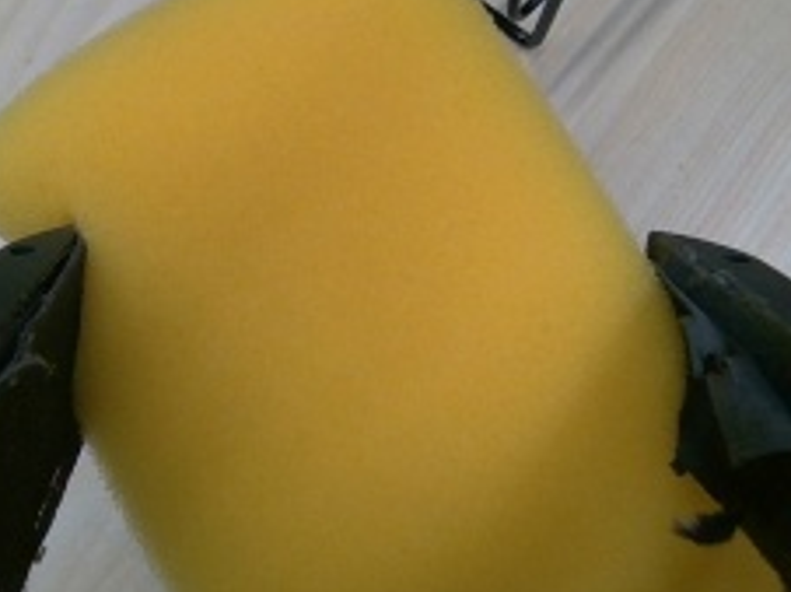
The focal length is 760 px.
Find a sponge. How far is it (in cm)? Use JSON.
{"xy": [379, 352], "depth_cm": 9.0}
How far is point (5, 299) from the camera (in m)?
0.080
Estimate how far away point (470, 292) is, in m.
0.091
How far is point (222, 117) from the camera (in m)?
0.100
